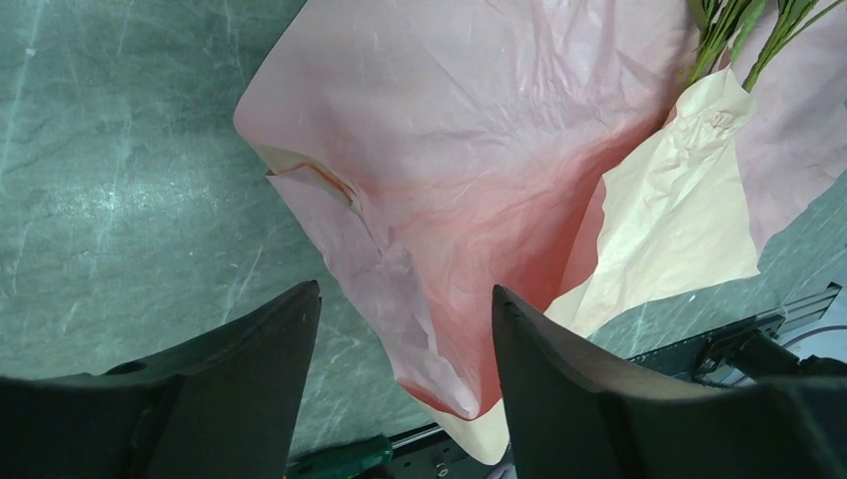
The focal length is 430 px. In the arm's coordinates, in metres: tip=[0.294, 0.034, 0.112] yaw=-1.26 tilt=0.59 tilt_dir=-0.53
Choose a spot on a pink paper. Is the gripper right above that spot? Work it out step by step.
Pink paper: at (468, 105)
Going straight down, the gripper lands at: (367, 243)
Offset right in the picture ~ 0.087 m
Offset up in the picture ~ 0.037 m
Picture right, in the arm's axes = (cos(yaw), sin(yaw)) = (cos(-1.26), sin(-1.26)) = (0.306, -0.952)
Picture up, in the arm's axes = (-sin(yaw), cos(yaw)) = (0.952, 0.306)
Move = offset right * picture right + offset up * picture up = 0.087 * (0.306, -0.952) + 0.037 * (0.952, 0.306) = (0.062, -0.072) m
Goal = tip + move = (0.294, 0.034) + (0.062, -0.072) = (0.356, -0.038) m
Distance to move = sqrt(0.062**2 + (-0.072)**2) = 0.095 m
Lined up (within 0.02 m)? 0.095 >= 0.02, so no
